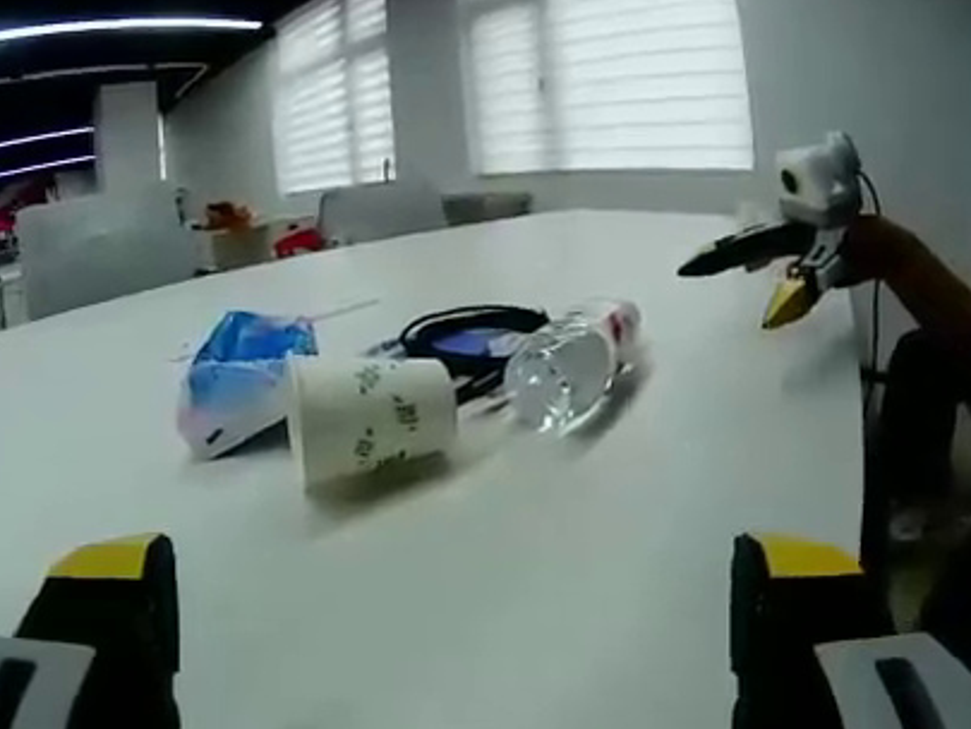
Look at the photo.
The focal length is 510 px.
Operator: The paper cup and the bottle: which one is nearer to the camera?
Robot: The paper cup.
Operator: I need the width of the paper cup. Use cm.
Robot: About 5.6 centimetres, judging by the image.
